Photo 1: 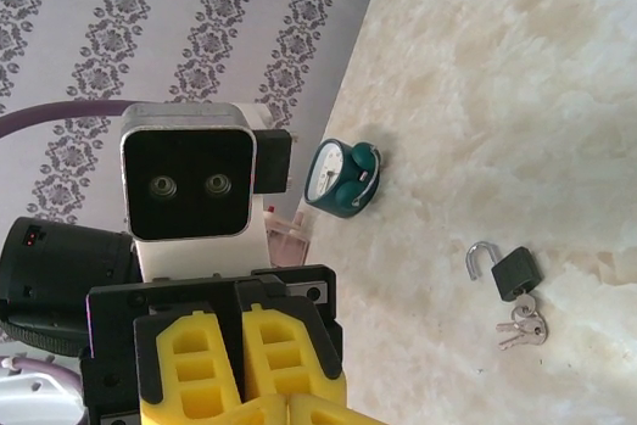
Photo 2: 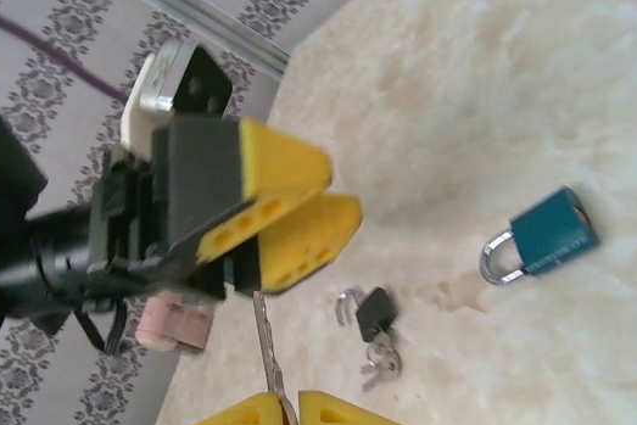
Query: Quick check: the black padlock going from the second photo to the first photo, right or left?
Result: right
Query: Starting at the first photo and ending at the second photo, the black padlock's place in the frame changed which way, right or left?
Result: left
